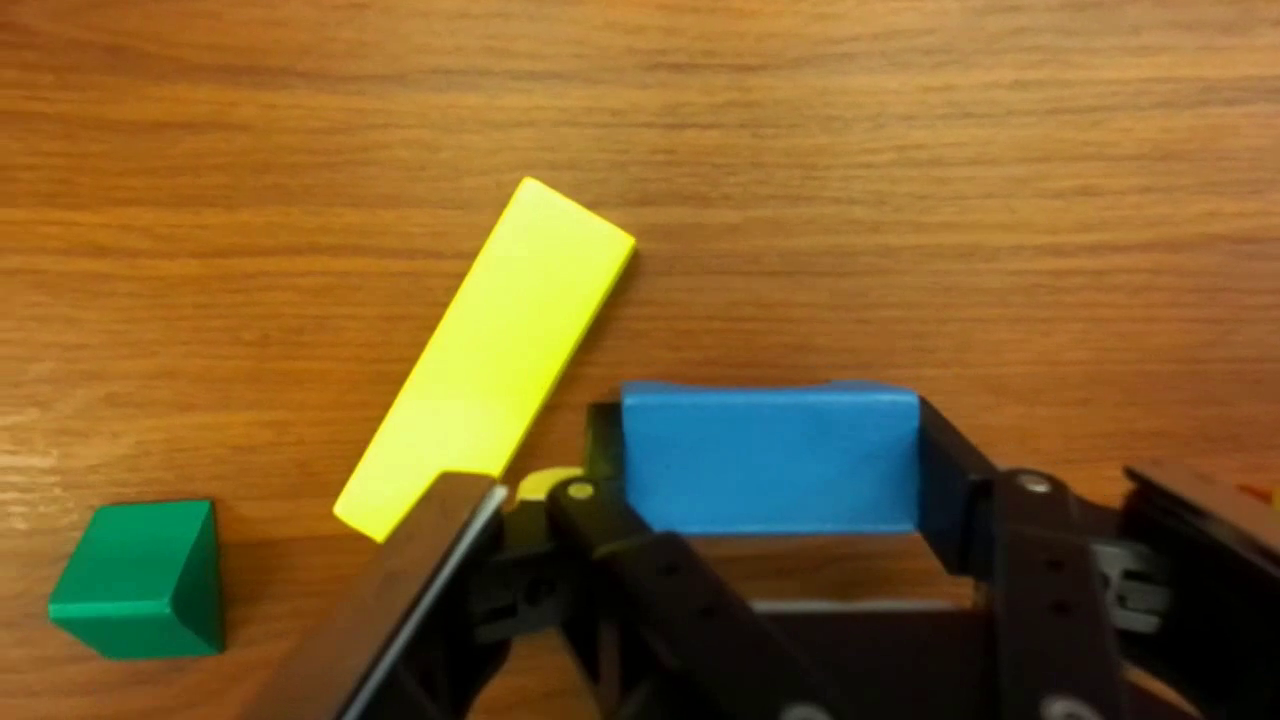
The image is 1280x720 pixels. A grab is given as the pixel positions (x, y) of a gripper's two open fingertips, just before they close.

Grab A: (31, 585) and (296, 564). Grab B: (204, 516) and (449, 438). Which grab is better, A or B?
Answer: A

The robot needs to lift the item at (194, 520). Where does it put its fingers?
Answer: [[42, 566], [283, 602]]

